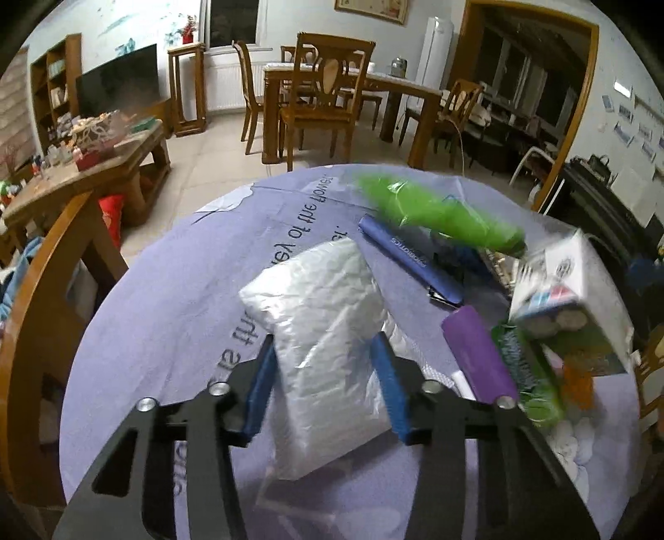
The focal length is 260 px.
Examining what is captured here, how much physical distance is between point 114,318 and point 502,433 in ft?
0.64

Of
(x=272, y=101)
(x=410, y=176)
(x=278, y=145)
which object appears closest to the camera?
(x=410, y=176)

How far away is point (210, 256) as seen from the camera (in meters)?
0.16

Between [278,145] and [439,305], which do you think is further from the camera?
[278,145]

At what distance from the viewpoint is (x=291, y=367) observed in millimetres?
102

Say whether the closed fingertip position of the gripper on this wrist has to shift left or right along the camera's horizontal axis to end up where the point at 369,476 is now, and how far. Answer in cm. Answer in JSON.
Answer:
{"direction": "right", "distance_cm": 2.0}

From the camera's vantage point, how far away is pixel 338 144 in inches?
87.24

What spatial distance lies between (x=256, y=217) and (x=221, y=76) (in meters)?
3.28

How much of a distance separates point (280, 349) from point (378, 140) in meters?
2.89

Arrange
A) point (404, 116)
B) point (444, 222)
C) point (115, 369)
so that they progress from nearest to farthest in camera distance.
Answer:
point (115, 369), point (444, 222), point (404, 116)

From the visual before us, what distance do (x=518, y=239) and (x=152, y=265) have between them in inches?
10.19

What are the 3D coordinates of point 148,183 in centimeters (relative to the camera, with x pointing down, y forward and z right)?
(-61.1, 130.8, -117.1)

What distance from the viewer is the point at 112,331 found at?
11.1cm

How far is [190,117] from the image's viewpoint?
7.565 ft

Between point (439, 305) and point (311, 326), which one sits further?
point (439, 305)

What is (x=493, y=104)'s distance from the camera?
8.212 ft

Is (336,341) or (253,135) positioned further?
(253,135)

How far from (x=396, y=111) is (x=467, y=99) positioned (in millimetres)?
779

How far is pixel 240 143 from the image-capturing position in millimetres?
2058

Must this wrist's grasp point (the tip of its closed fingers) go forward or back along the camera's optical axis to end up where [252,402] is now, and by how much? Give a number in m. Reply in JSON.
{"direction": "back", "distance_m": 0.059}

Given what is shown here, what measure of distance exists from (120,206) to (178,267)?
1369mm

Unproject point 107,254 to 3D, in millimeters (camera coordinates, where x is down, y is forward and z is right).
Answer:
(-70, 586, -691)

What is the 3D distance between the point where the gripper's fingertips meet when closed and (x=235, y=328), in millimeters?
50

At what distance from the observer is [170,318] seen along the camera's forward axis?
126 millimetres

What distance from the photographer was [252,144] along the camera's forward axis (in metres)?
2.01

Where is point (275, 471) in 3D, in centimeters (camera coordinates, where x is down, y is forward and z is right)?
(8.5, 8.6, -2.2)

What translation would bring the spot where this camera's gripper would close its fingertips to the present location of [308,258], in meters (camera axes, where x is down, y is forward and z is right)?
(-0.044, 0.001, -0.009)
